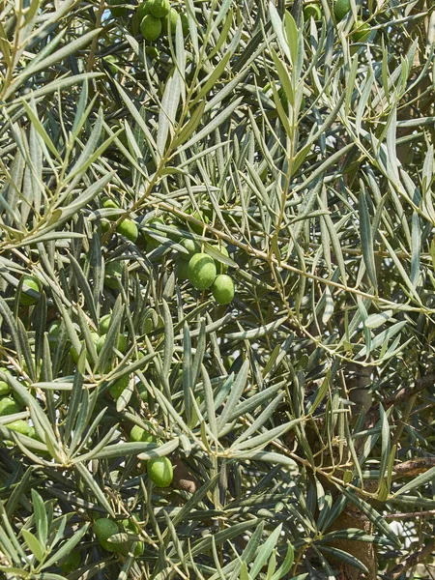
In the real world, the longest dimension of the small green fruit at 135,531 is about 2.5 cm.
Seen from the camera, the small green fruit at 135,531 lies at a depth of 74.5 cm.
